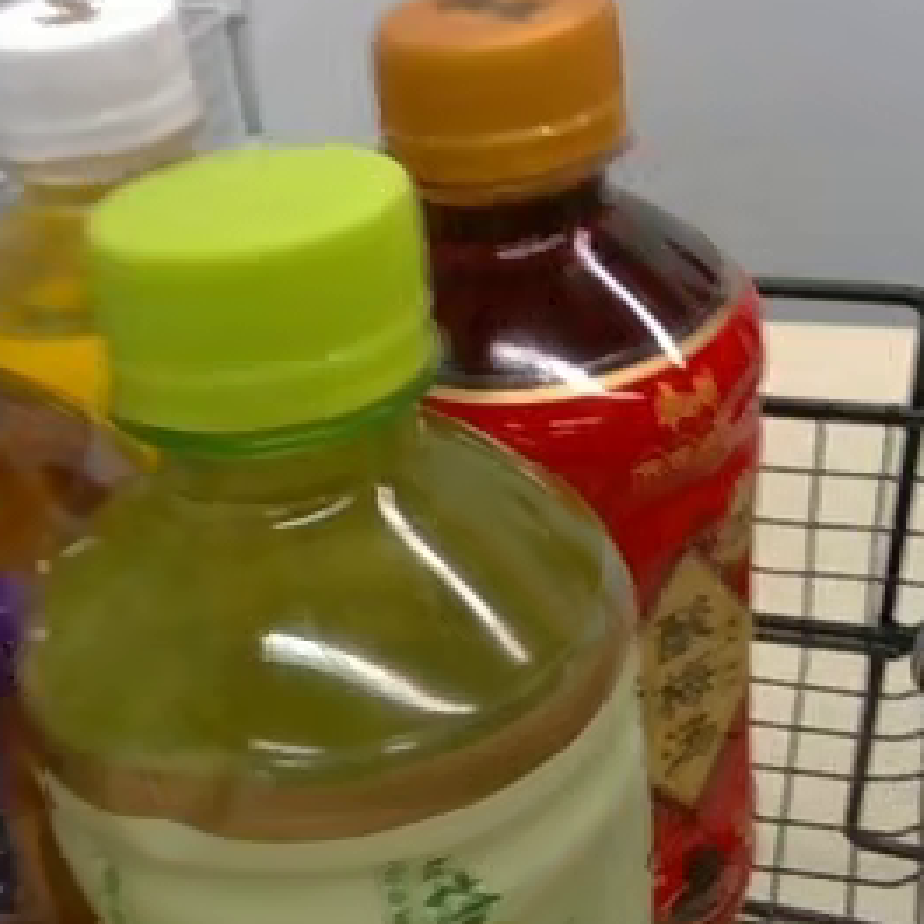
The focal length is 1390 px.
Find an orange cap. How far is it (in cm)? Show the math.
Location: (491, 71)
Edge pixels: (380, 95), (620, 75)
Size in pixels = √((620 - 380)² + (95 - 75)²) = 241 px
True size ≈ 2.9 cm
Depth = focal length × true size / size in pixels = 1390 × 2.9 / 241 = 16.7 cm
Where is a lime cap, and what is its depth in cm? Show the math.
Location: (260, 274)
Edge pixels: (95, 310), (425, 269)
Size in pixels = √((425 - 95)² + (310 - 269)²) = 333 px
True size ≈ 3.0 cm
Depth = focal length × true size / size in pixels = 1390 × 3.0 / 333 = 12.5 cm
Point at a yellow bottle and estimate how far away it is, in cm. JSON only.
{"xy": [89, 89], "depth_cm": 18.5}
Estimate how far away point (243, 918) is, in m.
0.132
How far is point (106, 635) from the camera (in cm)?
13.6
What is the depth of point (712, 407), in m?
0.176
